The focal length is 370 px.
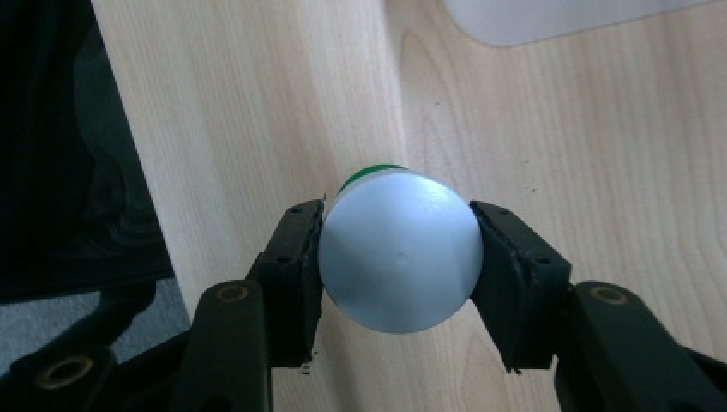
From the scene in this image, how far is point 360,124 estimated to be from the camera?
0.560 feet

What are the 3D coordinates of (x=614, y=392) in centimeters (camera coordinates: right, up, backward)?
(3.5, -2.6, -5.1)

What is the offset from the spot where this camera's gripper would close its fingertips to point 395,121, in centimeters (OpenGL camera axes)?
(0.6, 4.5, -5.9)

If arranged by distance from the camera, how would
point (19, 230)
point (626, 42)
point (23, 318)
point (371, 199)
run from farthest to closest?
1. point (23, 318)
2. point (19, 230)
3. point (626, 42)
4. point (371, 199)

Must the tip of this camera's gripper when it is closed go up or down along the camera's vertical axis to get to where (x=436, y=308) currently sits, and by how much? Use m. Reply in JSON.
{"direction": "down", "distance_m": 0.018}

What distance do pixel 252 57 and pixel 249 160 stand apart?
0.151ft

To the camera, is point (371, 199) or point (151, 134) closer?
point (371, 199)

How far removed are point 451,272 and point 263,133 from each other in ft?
0.382

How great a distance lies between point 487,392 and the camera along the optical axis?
187 mm

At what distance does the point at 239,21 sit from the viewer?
0.165m

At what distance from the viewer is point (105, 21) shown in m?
0.164

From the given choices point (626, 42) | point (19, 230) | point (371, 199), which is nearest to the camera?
point (371, 199)

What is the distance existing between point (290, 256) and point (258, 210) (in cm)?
10.5

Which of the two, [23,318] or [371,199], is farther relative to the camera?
[23,318]

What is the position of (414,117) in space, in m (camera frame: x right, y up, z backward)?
(0.023, 0.040, -0.171)

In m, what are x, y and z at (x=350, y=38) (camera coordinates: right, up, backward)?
(-0.005, 0.075, -0.166)

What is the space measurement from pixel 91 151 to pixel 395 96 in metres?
0.216

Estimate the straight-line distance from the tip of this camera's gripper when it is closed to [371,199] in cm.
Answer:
2.7

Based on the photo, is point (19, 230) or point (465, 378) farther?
point (19, 230)

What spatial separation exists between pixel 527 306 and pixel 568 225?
127 millimetres

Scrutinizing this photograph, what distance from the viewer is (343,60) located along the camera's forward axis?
0.549 ft

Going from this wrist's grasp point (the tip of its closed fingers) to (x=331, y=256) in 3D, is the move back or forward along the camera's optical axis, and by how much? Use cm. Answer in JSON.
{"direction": "back", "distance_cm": 2.4}

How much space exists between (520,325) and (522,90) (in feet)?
0.430

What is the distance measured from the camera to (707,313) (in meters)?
0.186

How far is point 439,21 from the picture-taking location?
166 millimetres

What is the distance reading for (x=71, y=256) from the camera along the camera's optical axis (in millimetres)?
301

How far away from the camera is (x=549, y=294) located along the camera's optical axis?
71 mm
